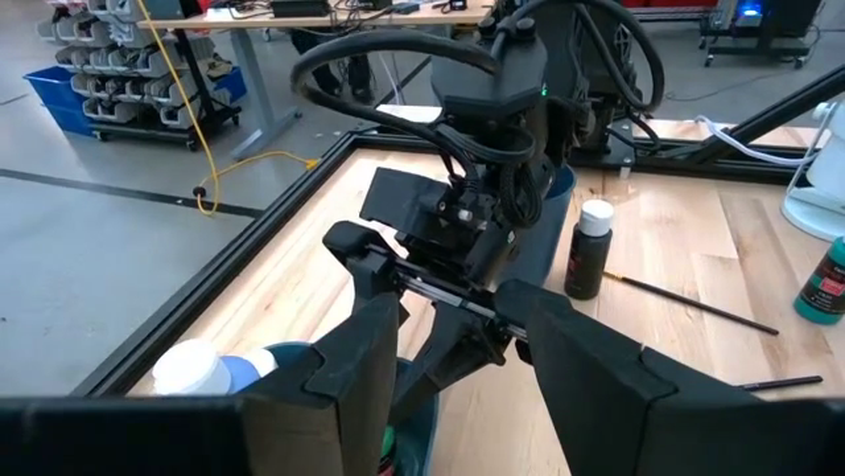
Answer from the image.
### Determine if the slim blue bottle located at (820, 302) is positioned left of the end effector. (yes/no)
no

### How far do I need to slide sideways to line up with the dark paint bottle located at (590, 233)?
right 0.132 meters

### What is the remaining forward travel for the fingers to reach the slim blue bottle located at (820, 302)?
0.230 meters

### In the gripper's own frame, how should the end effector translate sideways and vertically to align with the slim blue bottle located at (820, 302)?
right 0.329 meters, down 0.118 meters

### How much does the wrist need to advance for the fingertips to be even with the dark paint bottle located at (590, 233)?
0.256 meters

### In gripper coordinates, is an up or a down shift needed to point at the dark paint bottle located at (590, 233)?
down

